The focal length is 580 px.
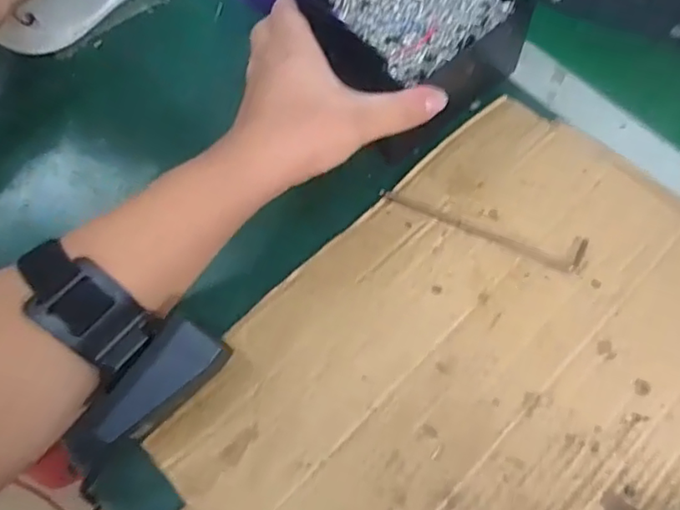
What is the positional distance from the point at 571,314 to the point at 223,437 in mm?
222

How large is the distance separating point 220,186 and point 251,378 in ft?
0.39

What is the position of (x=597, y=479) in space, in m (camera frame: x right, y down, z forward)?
(0.145, 0.125, 0.312)

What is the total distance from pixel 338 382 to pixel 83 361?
13.7 centimetres

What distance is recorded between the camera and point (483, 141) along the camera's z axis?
1.329 ft

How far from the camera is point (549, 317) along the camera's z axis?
13.79 inches

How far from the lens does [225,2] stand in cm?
50.1

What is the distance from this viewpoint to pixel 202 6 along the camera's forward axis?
506 millimetres

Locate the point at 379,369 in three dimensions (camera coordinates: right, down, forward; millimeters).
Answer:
(26, 69, 351)

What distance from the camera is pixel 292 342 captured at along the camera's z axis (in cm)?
36.4

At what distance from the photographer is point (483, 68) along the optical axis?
404 millimetres

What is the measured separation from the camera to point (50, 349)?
280 millimetres

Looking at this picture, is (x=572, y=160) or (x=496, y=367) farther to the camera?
(x=572, y=160)

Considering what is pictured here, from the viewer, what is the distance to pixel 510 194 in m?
0.39

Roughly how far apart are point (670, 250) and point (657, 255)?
10mm

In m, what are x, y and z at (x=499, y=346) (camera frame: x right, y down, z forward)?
(0.099, 0.056, 0.347)

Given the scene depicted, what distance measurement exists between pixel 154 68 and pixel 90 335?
11.04 inches

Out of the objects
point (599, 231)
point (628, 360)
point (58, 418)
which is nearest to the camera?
point (58, 418)

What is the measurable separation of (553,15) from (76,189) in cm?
40.7

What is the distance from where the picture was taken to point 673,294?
0.35 metres

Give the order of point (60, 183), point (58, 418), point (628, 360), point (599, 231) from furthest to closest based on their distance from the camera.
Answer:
point (60, 183) > point (599, 231) > point (628, 360) > point (58, 418)

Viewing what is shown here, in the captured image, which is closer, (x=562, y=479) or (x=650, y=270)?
(x=562, y=479)
